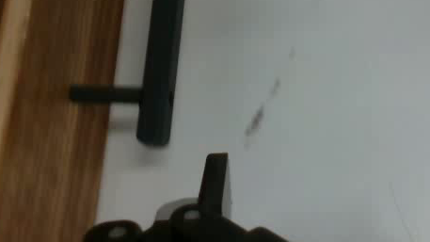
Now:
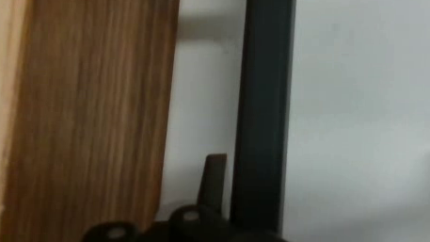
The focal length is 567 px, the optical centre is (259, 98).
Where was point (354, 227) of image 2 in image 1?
[367, 67]
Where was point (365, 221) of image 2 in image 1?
[373, 64]
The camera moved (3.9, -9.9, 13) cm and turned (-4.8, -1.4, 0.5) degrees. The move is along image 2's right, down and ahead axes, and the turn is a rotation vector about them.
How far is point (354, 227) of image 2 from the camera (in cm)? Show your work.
Match in image 1: (367, 67)
Lens distortion: small
Without the rotation = (367, 67) rotated by (4.8, 1.4, -0.5) degrees = (382, 18)
Shift in y = 18 − 227 = -209 px
Pixels from centre = 18 − 98 = -80 px
Depth = (focal length × move down − pixels from centre × move ahead) ÷ shift = (567 × (-9.9) − (-80) × 13) ÷ (-209) = (-5613.3 − (-1040)) ÷ (-209) = -4573.3 ÷ (-209) = 21.9 cm
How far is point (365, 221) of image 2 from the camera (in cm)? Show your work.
Match in image 1: (373, 64)
Lens distortion: small
Without the rotation = (373, 64) rotated by (4.8, 1.4, -0.5) degrees = (388, 15)
Shift in y = 15 − 221 = -206 px
Pixels from centre = 15 − 98 = -83 px
Depth = (focal length × move down − pixels from centre × move ahead) ÷ shift = (567 × (-9.9) − (-83) × 13) ÷ (-206) = (-5613.3 − (-1079)) ÷ (-206) = -4534.3 ÷ (-206) = 22.0 cm
